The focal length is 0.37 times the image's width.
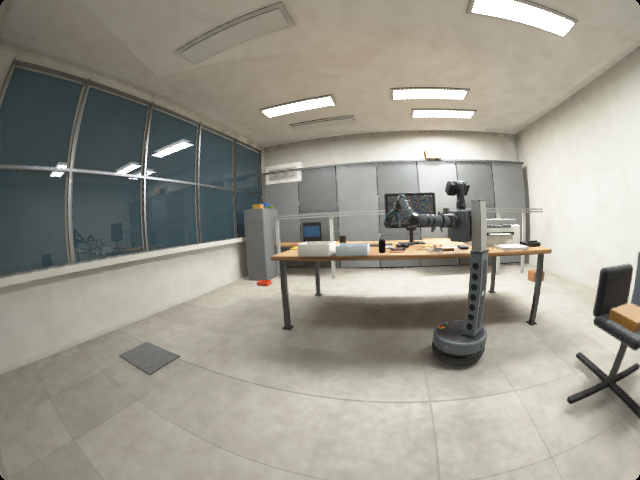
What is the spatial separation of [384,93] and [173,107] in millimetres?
3312

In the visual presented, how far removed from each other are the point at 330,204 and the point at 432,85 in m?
3.148

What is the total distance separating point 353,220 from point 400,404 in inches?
161.98

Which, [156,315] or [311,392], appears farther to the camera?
[156,315]

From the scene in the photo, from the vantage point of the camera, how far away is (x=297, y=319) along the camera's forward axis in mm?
2617

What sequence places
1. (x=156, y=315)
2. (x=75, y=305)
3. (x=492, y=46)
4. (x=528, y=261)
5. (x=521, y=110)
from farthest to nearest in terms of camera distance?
(x=528, y=261) → (x=521, y=110) → (x=156, y=315) → (x=492, y=46) → (x=75, y=305)

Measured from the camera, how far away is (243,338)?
2133 mm

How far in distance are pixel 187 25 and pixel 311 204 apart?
165.09 inches

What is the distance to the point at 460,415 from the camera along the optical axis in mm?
924

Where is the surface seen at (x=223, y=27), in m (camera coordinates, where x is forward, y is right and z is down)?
(1.541, -0.940, -2.071)

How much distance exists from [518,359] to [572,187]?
3.486m

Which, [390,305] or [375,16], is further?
[390,305]

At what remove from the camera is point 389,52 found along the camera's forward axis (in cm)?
214.4

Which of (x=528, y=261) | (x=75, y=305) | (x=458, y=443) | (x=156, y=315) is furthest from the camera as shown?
(x=528, y=261)

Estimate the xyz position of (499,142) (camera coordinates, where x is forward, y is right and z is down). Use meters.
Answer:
(4.171, 4.203, -2.283)

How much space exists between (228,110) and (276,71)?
1366 mm

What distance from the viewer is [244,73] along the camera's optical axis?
247.8 centimetres

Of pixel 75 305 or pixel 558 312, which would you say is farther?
pixel 558 312

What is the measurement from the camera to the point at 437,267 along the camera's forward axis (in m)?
4.781

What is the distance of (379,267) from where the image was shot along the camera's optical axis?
5.226m

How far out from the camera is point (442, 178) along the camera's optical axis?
14.480ft

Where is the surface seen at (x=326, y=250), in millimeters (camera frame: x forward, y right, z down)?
(2085, 57, 92)

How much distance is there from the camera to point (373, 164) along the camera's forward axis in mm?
4781
